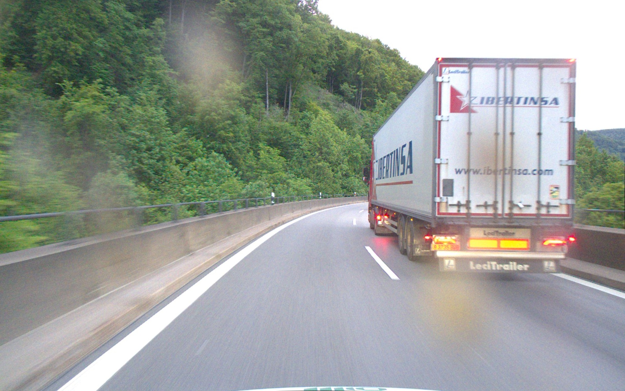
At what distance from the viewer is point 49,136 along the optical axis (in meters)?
76.7

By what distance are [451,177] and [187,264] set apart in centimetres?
517

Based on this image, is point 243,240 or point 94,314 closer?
point 94,314

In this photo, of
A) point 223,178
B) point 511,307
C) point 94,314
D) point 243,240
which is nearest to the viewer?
point 94,314

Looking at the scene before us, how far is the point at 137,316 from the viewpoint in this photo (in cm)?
620

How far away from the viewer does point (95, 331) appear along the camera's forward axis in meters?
5.19

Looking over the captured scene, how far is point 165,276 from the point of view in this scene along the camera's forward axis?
28.5 ft

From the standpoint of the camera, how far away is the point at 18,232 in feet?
48.7

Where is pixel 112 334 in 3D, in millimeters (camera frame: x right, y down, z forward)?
(-2105, 1388, 5383)

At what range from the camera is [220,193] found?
234 ft

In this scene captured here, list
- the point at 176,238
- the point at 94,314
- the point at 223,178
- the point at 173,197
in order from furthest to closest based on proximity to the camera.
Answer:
the point at 223,178 → the point at 173,197 → the point at 176,238 → the point at 94,314

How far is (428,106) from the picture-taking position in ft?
34.2

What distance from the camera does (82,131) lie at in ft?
226

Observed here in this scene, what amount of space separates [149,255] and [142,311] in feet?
8.68

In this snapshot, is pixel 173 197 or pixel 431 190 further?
pixel 173 197

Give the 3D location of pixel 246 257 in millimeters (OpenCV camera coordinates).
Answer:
(-1683, 1475, 12416)

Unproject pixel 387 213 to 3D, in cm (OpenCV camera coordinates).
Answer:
(236, 68, 1778)

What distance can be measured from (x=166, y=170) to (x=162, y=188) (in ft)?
19.7

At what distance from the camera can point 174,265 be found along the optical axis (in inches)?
397

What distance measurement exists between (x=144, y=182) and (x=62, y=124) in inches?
802

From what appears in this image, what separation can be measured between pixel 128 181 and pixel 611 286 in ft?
206

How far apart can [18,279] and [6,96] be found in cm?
7411
